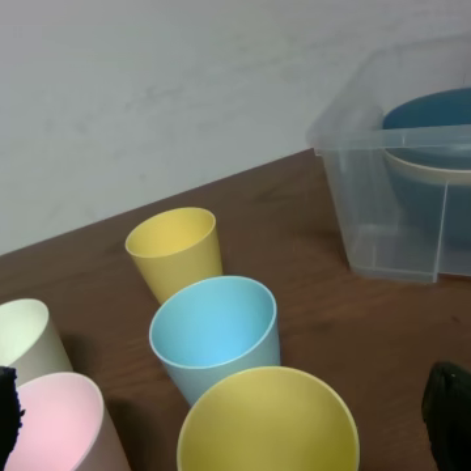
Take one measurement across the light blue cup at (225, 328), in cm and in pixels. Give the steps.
Physical size ≈ 7.8 cm
Edges: (160, 359), (275, 306)
Apparent size = √((275 - 160)² + (359 - 306)²) = 127 px
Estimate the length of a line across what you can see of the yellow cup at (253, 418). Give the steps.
Physical size ≈ 7.6 cm
Edges: (186, 418), (352, 418)
Apparent size = 352 - 186 = 166 px
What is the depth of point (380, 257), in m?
0.371
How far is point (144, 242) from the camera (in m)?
0.390
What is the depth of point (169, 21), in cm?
56.3
